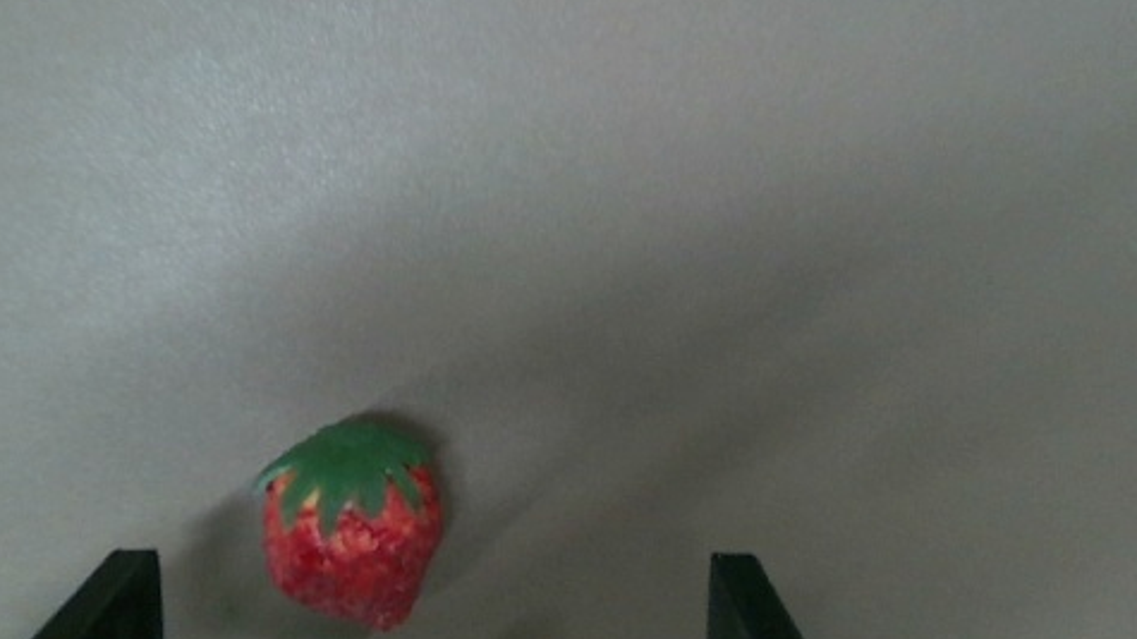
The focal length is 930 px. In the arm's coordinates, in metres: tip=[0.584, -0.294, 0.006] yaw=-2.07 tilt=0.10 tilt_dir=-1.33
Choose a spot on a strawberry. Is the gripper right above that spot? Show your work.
Strawberry: pixel (353, 501)
Spot straight below the gripper: (437, 574)
Error right in the picture: about -0.013 m
Error up in the picture: about 0.016 m
Picture right, in the arm's axes = (cos(yaw), sin(yaw)) = (cos(-2.07), sin(-2.07)) = (-0.479, -0.878)
Picture up, in the arm's axes = (-sin(yaw), cos(yaw)) = (0.878, -0.479)
Move = error right * picture right + error up * picture up = -0.013 * (-0.479, -0.878) + 0.016 * (0.878, -0.479) = (0.020, 0.004) m
Goal = tip + move = (0.584, -0.294) + (0.020, 0.004) = (0.604, -0.290) m
Distance to move = sqrt(0.020^2 + 0.004^2) = 0.02040 m
Lined up (within 0.02 m)? 0.02040 >= 0.02, so no
